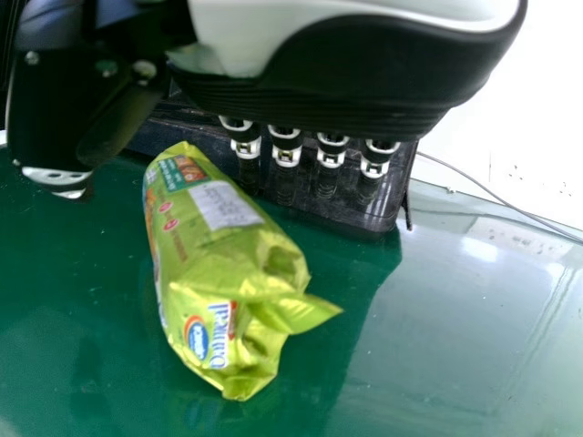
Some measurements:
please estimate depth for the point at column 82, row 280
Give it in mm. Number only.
122
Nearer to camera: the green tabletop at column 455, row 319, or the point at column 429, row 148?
green tabletop at column 455, row 319
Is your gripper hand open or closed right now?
It's open.
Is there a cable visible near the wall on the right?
Yes, a thin one.
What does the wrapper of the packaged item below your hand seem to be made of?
Shiny plastic film.
